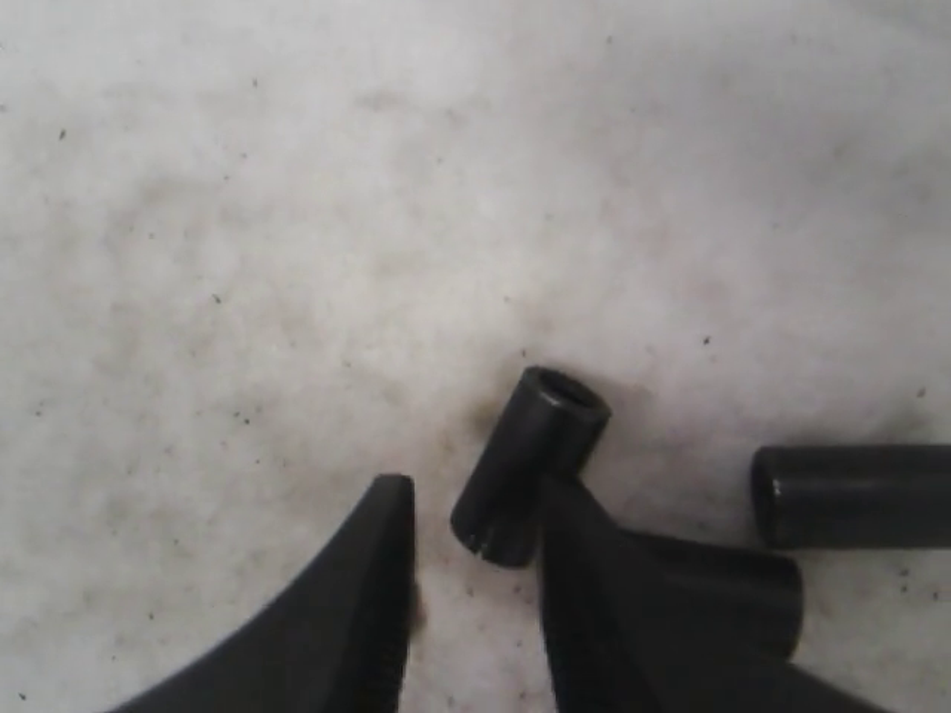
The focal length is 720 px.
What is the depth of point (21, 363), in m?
0.155
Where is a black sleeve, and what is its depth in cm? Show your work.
Pixel: (531, 465)
Opposite edges: (479, 555), (576, 379)
Apparent span = sqrt((576 - 479)^2 + (555 - 379)^2) = 201 px
True span: about 3.7 cm
Distance from the camera = focal length * true span / apparent span = 720 * 3.7 / 201 = 13.3 cm
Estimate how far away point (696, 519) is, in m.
0.141
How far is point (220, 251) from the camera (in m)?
0.144
